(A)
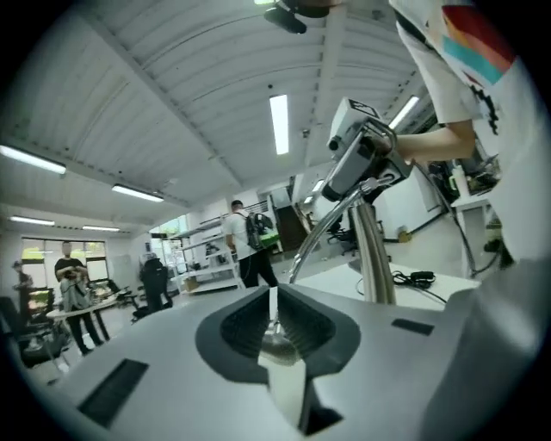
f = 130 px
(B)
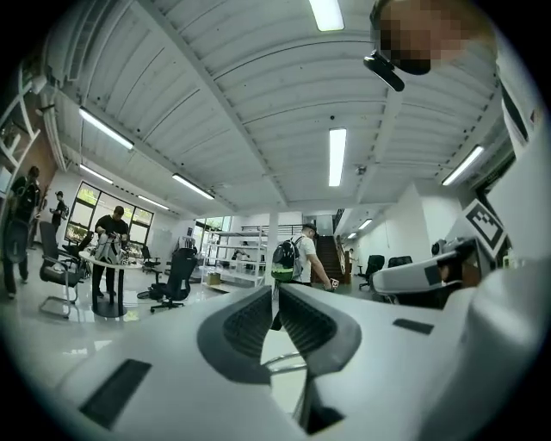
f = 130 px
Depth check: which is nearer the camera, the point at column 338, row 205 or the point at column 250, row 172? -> the point at column 250, row 172
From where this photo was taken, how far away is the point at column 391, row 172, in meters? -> ~2.21m
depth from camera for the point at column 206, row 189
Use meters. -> ~3.38m
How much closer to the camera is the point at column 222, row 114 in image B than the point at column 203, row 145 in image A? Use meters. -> 0.53m
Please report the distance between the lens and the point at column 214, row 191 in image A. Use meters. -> ~3.77m
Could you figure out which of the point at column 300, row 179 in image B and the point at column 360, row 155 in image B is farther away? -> the point at column 300, row 179 in image B
